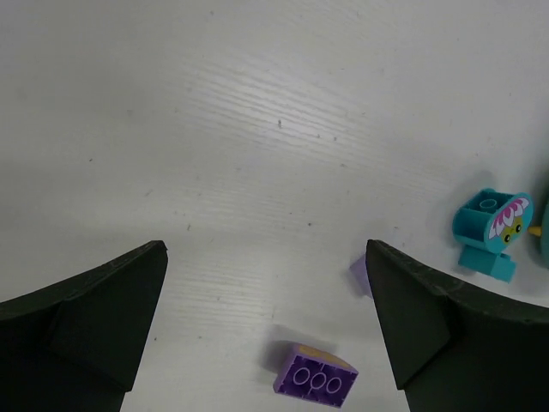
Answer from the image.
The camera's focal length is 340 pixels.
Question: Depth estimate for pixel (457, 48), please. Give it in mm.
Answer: That's 264mm.

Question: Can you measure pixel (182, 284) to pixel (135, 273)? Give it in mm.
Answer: About 96mm, straight-line.

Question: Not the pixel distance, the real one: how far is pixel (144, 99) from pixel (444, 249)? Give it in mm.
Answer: Around 272mm, point to point.

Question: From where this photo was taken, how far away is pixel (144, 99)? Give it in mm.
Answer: Depth: 185mm.

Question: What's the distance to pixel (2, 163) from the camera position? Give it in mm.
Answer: It's about 165mm away.

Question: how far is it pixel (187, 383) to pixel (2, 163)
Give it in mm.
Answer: Around 172mm.

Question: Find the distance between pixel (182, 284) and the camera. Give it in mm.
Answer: It's roughly 213mm from the lens.

